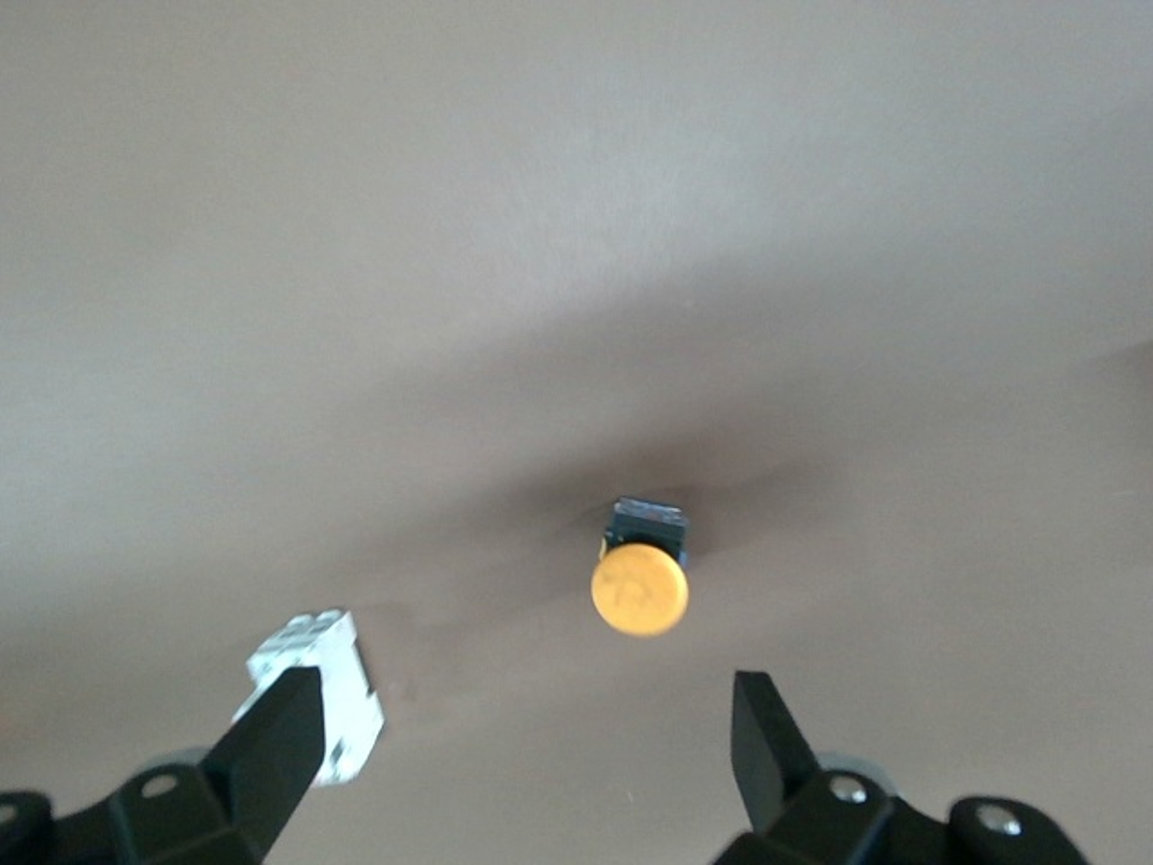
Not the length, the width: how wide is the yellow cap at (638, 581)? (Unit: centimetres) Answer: Approximately 3.9 cm.
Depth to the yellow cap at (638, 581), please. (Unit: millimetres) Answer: 284 mm or so.
